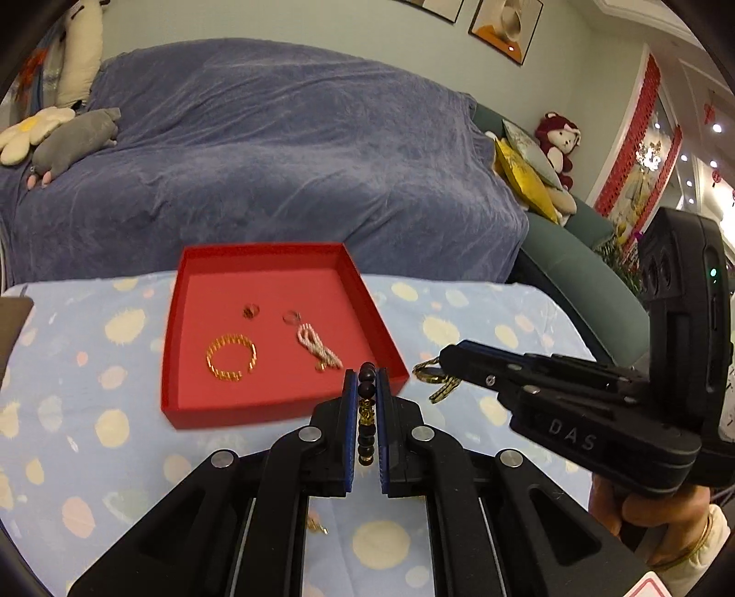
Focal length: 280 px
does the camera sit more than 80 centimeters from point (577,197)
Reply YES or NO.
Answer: YES
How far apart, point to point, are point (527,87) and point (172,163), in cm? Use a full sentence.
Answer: From point (527,87) to point (172,163) it is 216.5 centimeters.
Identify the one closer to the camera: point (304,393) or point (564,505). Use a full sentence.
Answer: Depth-wise, of point (304,393) and point (564,505), the nearer is point (564,505).
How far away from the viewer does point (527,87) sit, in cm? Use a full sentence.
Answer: Point (527,87) lies at roughly 131.9 centimeters from the camera.
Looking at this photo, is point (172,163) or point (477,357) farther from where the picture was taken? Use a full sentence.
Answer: Between point (172,163) and point (477,357), the one lying at greater depth is point (172,163).
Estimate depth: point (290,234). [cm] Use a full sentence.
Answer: The estimated depth of point (290,234) from the camera is 77.2 centimeters.
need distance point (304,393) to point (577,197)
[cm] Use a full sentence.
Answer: The estimated distance from point (577,197) to point (304,393) is 215.3 centimeters.
